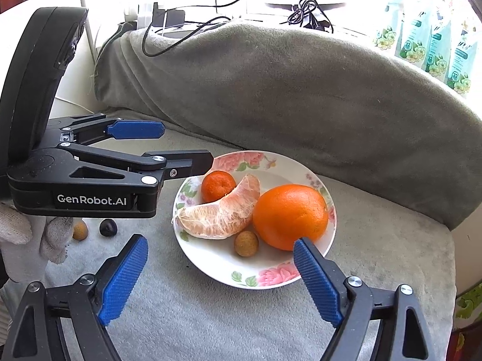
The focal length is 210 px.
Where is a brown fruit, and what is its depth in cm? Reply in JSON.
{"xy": [246, 242], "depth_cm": 19.3}
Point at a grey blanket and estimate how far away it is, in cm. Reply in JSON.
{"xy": [371, 122], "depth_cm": 19.1}
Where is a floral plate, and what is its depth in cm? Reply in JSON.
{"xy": [270, 269], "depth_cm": 17.7}
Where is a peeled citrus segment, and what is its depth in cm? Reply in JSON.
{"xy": [218, 219], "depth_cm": 19.8}
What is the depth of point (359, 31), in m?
0.556
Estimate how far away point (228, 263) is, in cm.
18.6
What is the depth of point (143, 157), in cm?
11.0
